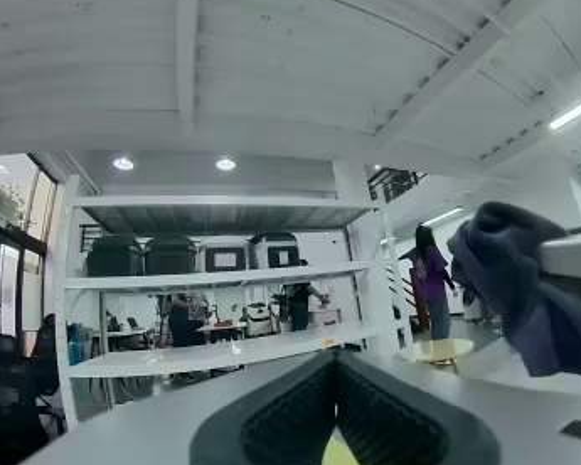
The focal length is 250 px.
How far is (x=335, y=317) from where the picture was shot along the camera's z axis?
15.066 ft

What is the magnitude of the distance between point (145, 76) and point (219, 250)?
1423 mm

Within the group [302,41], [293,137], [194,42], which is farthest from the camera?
[293,137]

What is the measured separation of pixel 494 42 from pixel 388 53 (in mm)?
796

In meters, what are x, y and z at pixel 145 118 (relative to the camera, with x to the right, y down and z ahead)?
(-1.241, -0.945, 1.949)

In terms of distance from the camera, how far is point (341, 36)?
146.9 cm

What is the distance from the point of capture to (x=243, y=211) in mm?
1600

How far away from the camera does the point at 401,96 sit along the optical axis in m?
2.04

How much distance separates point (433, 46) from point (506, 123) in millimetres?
1785

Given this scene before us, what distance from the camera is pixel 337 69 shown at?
1766 mm

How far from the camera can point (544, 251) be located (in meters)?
0.13

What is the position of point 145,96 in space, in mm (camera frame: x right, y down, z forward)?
(-1181, -1066, 1801)

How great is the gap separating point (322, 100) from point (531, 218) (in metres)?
2.27

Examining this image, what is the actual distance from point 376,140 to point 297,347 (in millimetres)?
2270

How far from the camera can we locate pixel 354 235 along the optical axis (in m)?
2.20

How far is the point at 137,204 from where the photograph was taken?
1.26 m

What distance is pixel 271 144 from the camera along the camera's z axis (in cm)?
226.8

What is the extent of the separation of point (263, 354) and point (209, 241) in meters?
0.69

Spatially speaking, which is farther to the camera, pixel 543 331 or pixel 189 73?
pixel 189 73

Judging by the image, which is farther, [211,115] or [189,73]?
[211,115]

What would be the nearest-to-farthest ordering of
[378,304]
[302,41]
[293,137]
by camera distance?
[302,41] → [378,304] → [293,137]

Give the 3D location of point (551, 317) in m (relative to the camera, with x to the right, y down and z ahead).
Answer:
(0.191, 0.065, 0.126)

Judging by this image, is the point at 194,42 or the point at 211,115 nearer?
the point at 194,42
